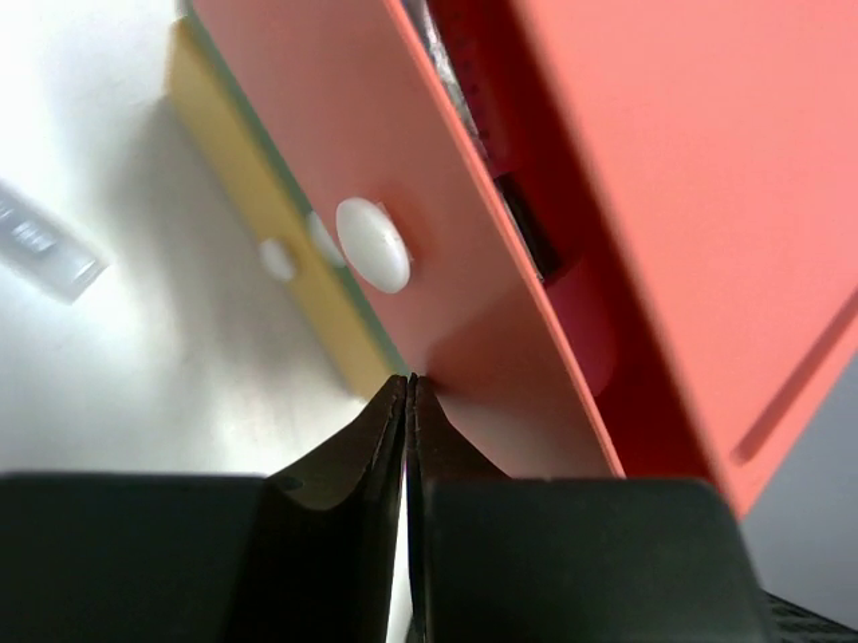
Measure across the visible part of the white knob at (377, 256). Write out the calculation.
Physical size ≈ 2.2 cm
Edges: (347, 199), (397, 293)
Apparent size = √((397 - 347)² + (293 - 199)²) = 106 px
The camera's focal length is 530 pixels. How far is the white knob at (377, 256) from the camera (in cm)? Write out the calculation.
Distance from the camera = focal length · physical size / apparent size = 530 · 2.2 / 106 = 11.0 cm
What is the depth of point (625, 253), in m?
0.096
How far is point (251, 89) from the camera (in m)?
0.131
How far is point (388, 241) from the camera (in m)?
0.104
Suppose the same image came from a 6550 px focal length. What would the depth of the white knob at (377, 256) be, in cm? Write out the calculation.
Distance from the camera = focal length · physical size / apparent size = 6550 · 2.2 / 106 = 135.9 cm
